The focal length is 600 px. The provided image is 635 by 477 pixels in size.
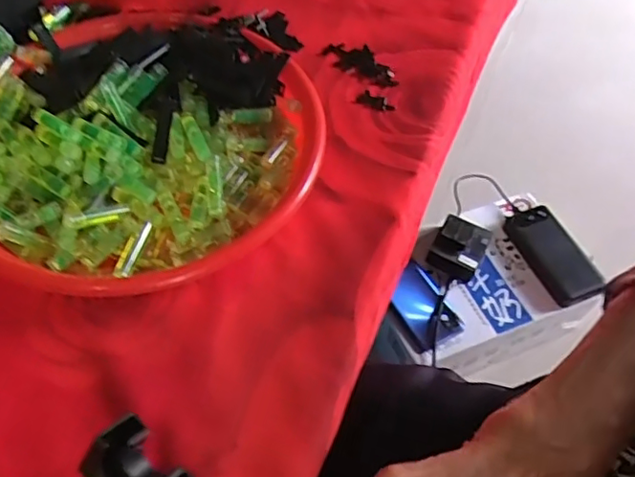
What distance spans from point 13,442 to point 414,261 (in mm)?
616

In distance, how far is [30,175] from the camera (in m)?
0.378

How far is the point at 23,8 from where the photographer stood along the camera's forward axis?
0.491 m

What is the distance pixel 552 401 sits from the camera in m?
0.287

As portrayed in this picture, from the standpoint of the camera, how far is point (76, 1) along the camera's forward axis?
506mm

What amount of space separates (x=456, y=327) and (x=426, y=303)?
5.9 cm

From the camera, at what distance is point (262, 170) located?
0.411 m

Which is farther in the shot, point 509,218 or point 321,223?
point 509,218

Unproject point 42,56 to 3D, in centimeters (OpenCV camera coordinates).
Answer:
(-20.8, -13.8, 45.1)

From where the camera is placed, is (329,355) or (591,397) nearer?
(591,397)

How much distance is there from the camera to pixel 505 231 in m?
0.893

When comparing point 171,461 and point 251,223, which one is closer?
point 171,461

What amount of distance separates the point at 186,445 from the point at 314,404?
2.80 inches

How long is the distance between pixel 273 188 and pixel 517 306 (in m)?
0.544

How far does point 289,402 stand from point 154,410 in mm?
74

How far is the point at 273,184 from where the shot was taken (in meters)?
0.400

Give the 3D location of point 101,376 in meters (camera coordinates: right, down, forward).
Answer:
(-0.122, 0.078, 0.337)

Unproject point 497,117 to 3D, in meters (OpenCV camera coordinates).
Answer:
(0.474, -0.318, 1.570)

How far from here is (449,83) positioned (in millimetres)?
481

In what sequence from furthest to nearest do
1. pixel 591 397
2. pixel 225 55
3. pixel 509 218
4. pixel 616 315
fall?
pixel 509 218, pixel 225 55, pixel 616 315, pixel 591 397

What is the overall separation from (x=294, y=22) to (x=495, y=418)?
1.202 feet

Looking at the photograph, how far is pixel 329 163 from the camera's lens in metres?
0.426

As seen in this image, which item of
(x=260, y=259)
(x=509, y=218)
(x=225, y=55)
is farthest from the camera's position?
(x=509, y=218)
